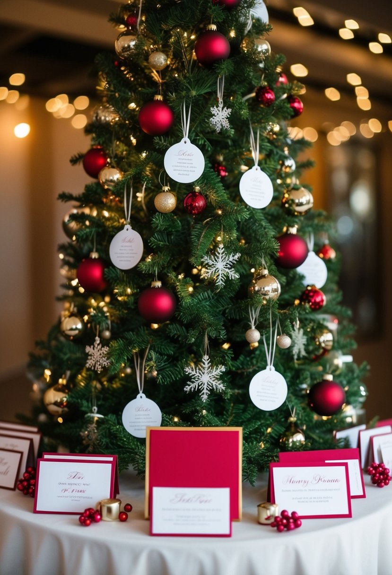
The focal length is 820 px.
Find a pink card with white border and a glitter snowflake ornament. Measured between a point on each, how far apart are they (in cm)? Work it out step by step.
Pink card with white border: at (333, 458), depth ≈ 137.8 cm
Glitter snowflake ornament: at (204, 378), depth ≈ 141.0 cm
Gap across the image ≈ 25.2 cm
Depth gap = 141.0 - 137.8 = 3.2 cm
Straight-line distance = √(gap across the image² + depth gap²) = √(25.2² + 3.2²) = 25.4 cm
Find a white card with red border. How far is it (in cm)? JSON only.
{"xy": [73, 483], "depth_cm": 134.7}
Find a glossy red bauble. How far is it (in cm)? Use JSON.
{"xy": [157, 303], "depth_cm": 139.3}
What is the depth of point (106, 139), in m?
1.557
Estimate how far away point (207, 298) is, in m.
1.441
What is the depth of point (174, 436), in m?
1.313
